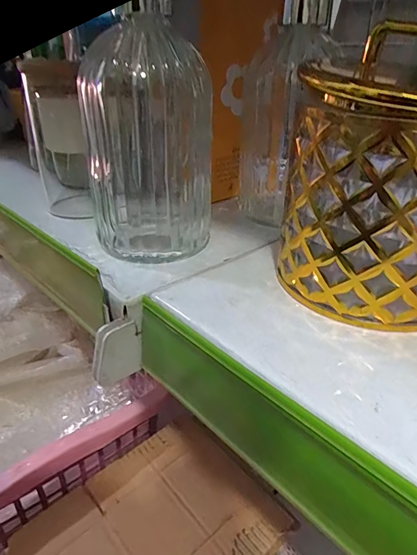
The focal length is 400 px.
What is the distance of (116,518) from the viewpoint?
37.2cm

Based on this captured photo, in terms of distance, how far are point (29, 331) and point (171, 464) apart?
10.83 inches

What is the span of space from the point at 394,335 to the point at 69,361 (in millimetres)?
477

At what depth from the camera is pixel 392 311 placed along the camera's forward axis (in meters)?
0.185

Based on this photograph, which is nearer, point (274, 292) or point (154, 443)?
point (274, 292)

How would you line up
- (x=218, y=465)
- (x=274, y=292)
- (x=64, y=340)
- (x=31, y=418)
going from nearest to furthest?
(x=274, y=292)
(x=218, y=465)
(x=31, y=418)
(x=64, y=340)

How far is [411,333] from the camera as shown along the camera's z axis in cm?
18.8

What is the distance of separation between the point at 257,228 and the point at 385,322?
0.131 metres

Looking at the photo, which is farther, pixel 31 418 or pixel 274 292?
pixel 31 418

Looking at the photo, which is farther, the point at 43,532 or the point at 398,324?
the point at 43,532

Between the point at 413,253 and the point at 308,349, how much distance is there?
6.0 cm

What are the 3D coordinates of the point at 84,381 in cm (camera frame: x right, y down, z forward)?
(-17.3, 14.6, 56.3)

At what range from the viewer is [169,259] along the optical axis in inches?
9.88

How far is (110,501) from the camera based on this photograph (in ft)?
1.260

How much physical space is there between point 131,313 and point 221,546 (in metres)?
0.259

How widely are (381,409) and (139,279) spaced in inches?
5.63

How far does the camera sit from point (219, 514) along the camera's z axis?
1.220 feet

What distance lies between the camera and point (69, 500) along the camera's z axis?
0.386 m

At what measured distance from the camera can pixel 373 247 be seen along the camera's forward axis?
17.5 cm

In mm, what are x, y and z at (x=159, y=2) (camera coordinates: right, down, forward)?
(-26, -142, 207)

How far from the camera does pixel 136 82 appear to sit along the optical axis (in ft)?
0.656

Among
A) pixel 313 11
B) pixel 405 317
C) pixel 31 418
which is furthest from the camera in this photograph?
pixel 31 418

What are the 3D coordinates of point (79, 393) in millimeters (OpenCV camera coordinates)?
(-177, 160, 552)
